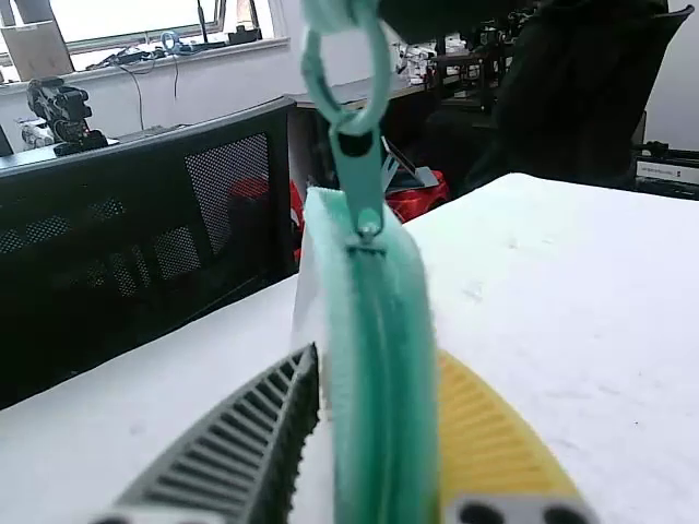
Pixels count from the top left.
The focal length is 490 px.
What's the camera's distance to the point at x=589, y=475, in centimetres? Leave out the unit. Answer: 28.2
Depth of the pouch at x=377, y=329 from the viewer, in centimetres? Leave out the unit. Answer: 9.8
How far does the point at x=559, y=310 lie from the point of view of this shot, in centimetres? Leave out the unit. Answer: 42.6
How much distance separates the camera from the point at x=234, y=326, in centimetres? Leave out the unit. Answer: 50.7
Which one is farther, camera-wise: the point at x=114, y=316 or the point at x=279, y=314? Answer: point at x=114, y=316
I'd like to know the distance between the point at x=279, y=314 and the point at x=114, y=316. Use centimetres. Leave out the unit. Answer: 25.3
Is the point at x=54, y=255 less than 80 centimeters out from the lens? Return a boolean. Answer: True
